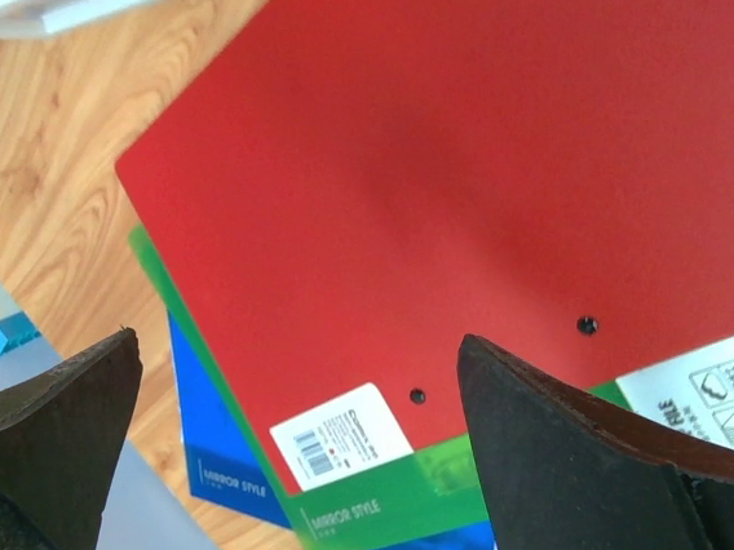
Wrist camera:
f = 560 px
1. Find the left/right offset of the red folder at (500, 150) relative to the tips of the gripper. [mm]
84 millimeters right.
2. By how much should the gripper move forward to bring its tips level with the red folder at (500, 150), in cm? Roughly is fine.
11 centimeters.
